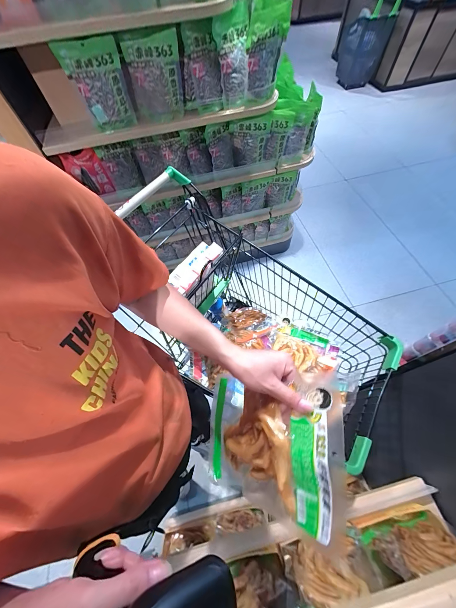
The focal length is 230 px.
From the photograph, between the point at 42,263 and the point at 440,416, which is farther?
the point at 440,416

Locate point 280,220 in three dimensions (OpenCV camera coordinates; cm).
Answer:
(33.7, -53.2, 149.7)

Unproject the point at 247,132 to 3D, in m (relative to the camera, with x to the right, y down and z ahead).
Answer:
(0.083, -0.745, 1.018)

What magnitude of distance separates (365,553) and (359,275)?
1435 millimetres

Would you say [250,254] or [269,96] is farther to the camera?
[269,96]

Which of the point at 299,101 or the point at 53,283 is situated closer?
the point at 53,283

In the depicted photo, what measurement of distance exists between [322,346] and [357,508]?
0.416 metres

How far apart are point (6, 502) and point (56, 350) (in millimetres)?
136

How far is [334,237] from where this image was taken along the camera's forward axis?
173.0cm

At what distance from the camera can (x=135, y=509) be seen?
34.1 cm

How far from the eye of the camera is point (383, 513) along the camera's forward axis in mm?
571

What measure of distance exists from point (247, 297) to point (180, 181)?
1.625ft

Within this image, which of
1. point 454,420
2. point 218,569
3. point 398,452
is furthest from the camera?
point 398,452

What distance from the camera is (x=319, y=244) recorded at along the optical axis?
1.727m

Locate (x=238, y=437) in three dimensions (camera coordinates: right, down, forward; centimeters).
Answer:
(1.8, 22.5, 39.5)

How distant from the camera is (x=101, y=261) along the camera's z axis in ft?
0.725

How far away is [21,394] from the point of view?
168 millimetres

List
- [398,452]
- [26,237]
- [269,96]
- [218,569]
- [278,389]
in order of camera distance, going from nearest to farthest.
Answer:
[26,237] < [218,569] < [278,389] < [398,452] < [269,96]

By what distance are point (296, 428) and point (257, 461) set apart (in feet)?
0.281

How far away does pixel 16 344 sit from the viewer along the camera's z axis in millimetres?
160

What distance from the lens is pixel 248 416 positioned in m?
0.383

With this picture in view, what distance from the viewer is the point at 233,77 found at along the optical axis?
0.849 meters

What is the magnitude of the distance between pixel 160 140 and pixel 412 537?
1.473 metres
